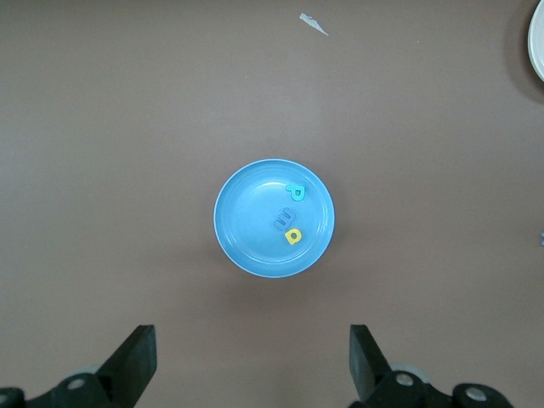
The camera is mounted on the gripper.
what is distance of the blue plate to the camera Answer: approximately 557 millimetres
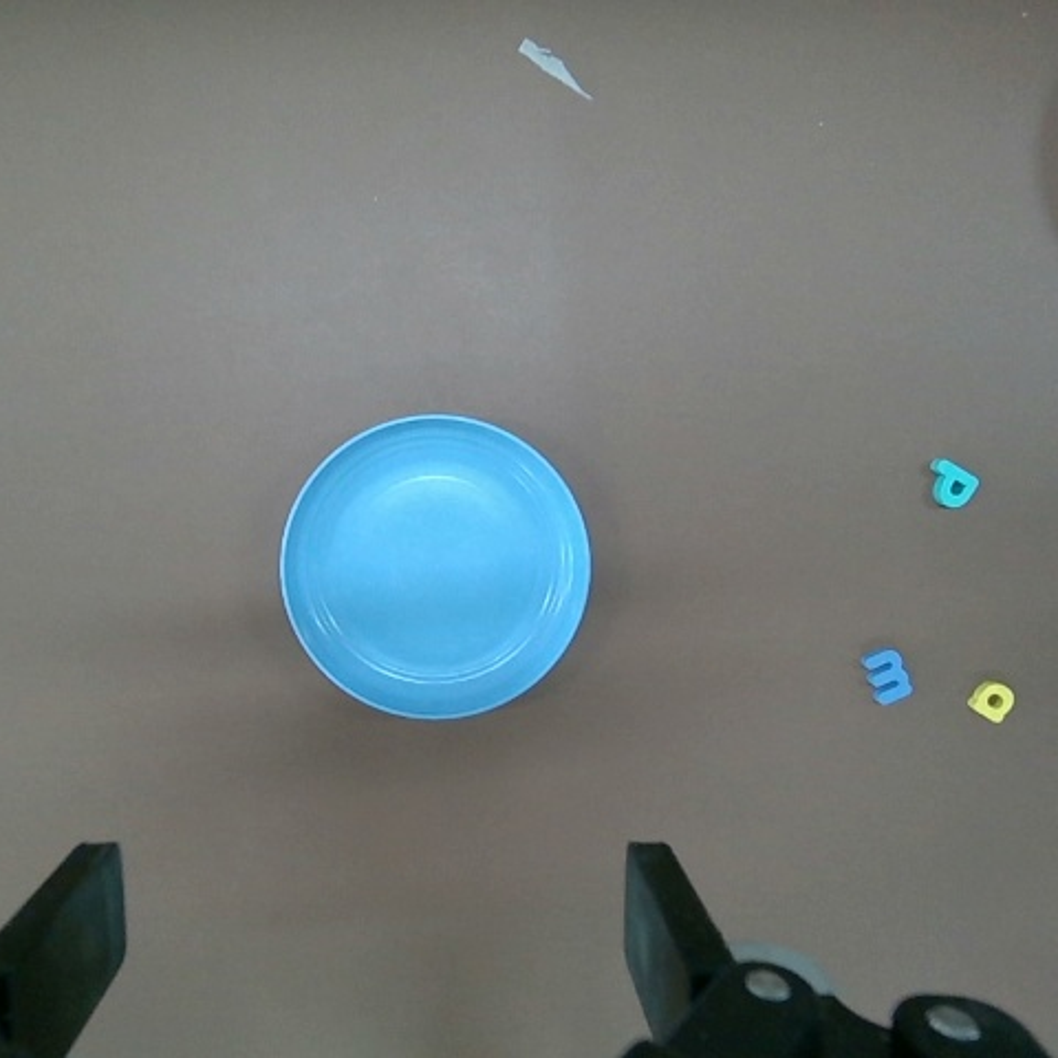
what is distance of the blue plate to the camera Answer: approximately 562 millimetres
